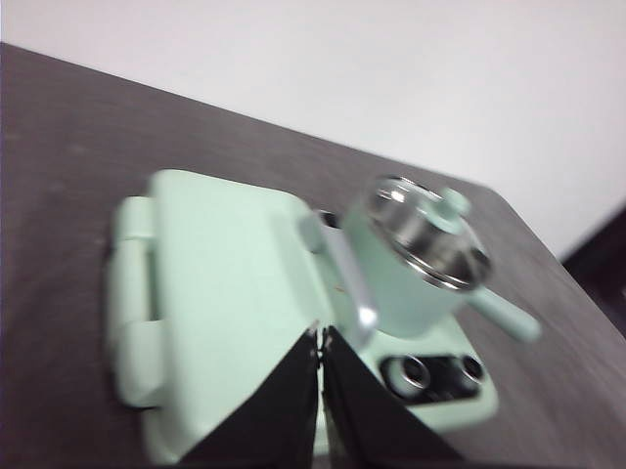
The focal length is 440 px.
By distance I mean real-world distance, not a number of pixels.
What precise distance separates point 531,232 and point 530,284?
25.4 cm

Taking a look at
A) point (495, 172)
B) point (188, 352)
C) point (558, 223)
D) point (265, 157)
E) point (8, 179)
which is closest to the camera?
point (188, 352)

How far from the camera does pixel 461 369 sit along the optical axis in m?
0.437

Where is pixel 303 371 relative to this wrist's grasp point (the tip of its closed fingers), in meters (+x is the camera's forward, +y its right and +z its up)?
(-0.029, -0.005, 0.001)

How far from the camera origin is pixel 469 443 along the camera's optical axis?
18.71 inches

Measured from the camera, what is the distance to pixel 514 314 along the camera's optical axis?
1.549 feet

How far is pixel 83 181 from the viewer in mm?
469

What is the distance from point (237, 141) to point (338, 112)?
0.233m

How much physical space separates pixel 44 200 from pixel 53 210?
0.014 metres

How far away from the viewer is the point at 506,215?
3.426 ft

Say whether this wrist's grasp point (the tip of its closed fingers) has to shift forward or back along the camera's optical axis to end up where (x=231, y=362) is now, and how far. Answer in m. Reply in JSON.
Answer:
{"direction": "forward", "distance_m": 0.173}

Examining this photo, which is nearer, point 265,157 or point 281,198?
point 281,198

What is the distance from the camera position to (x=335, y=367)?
96 millimetres

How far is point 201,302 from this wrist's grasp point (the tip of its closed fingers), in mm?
214

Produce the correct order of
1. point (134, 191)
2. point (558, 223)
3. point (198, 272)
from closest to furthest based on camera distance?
point (198, 272) < point (134, 191) < point (558, 223)

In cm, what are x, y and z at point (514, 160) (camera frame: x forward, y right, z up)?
(111.2, 48.4, 18.5)

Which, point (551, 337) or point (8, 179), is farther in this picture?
point (551, 337)

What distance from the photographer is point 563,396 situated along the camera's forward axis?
62.7cm

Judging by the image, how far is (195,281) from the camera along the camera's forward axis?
1.078ft

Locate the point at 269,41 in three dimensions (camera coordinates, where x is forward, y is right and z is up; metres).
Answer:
(0.683, -0.078, 0.297)

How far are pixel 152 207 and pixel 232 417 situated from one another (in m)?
0.325

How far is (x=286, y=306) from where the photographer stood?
0.354 meters

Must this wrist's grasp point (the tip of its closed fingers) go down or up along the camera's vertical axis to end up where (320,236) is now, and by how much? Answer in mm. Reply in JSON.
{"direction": "up", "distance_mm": 28}

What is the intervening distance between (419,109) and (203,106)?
423 mm

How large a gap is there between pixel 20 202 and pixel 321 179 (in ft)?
1.398

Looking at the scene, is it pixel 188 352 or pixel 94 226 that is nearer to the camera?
pixel 188 352

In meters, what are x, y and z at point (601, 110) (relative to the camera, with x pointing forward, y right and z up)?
(1.076, 0.677, 0.300)
